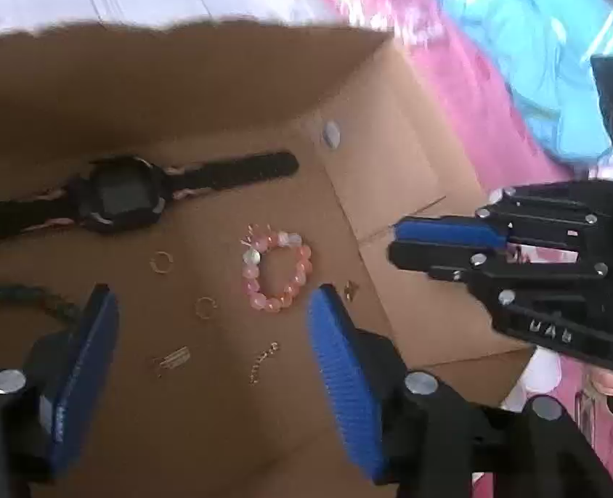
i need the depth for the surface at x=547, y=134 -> It's 23.6 inches away.
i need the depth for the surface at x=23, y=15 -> It's 9.0 inches away.
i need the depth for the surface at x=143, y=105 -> It's 8.3 inches away.
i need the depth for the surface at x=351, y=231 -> It's 13.0 inches away.
